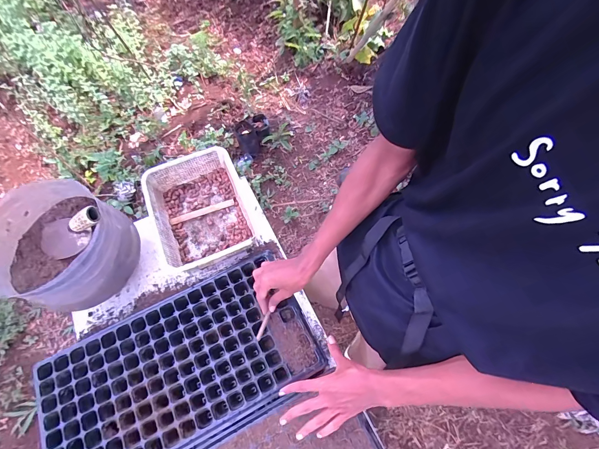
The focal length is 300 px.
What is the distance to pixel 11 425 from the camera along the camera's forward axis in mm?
1093

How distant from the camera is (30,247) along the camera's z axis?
0.635 meters

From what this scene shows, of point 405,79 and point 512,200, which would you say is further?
point 405,79

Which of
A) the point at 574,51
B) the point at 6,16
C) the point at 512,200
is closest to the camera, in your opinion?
the point at 574,51

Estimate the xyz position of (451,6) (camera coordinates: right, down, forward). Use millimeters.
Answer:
(115, -165, 236)

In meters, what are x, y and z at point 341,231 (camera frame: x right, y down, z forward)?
(0.072, 0.012, 0.512)

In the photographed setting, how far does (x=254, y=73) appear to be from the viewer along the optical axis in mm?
2053

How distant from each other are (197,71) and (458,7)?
1.948 metres

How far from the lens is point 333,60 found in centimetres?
202.6

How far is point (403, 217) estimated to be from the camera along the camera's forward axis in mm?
408

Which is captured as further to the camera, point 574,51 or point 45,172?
point 45,172

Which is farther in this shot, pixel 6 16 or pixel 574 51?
pixel 6 16

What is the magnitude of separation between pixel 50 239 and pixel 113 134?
1.225 meters

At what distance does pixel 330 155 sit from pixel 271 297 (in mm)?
1224

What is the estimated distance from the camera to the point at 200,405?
0.563 meters

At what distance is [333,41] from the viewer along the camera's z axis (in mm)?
2128

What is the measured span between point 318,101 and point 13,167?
187.1 centimetres

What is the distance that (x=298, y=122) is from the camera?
1839 millimetres

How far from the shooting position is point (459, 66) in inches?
10.08

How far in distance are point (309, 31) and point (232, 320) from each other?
2.070m

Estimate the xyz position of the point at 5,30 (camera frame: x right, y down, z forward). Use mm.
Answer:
(-1858, -1221, 1900)

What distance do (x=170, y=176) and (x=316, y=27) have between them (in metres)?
1.837

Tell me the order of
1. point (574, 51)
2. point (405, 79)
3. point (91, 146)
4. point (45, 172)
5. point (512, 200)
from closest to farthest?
1. point (574, 51)
2. point (512, 200)
3. point (405, 79)
4. point (91, 146)
5. point (45, 172)
